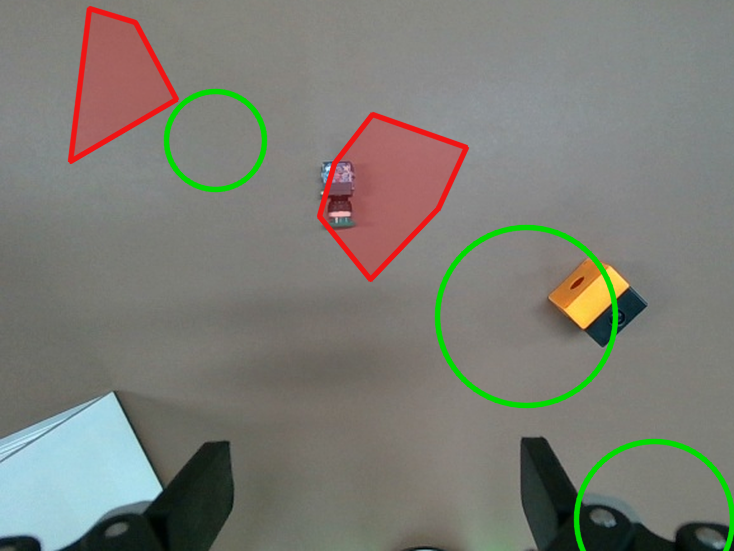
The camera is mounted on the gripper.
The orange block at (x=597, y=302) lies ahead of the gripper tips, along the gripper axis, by 39 cm.
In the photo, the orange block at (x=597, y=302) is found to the right of the gripper.
